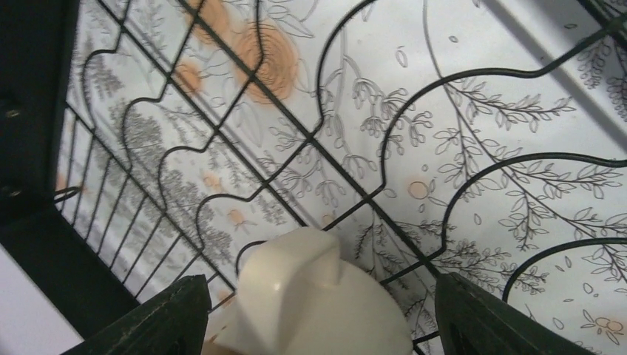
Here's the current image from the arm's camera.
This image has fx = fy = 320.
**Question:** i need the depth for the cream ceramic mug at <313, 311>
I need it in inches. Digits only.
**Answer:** 4.7

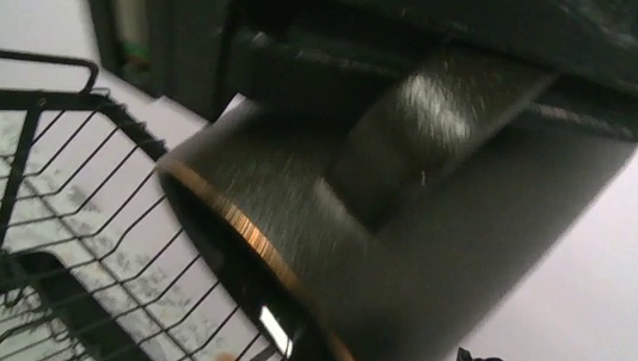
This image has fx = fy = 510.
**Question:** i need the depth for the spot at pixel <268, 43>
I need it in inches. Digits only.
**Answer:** 3.1

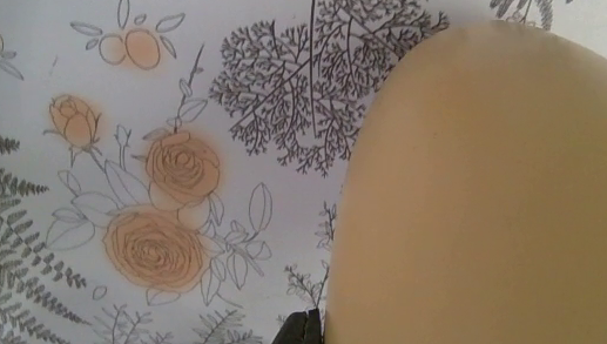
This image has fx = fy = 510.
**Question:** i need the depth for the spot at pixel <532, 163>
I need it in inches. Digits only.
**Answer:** 2.9

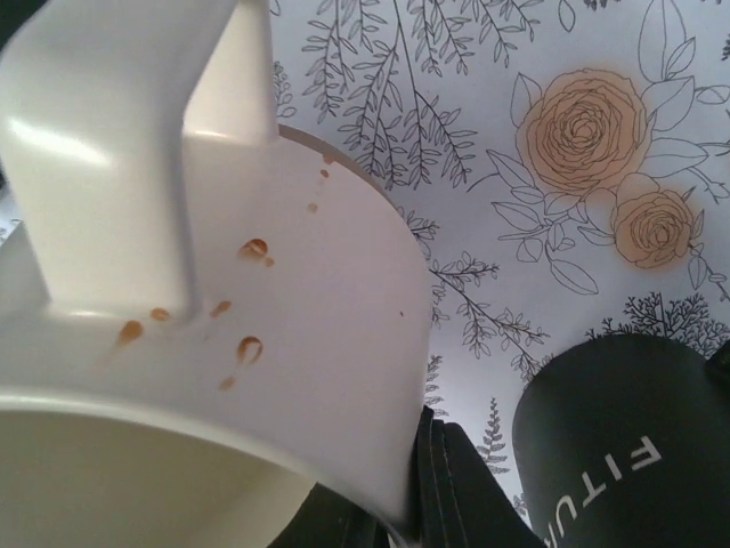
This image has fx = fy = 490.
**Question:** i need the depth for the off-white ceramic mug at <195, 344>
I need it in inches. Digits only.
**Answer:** 2.5

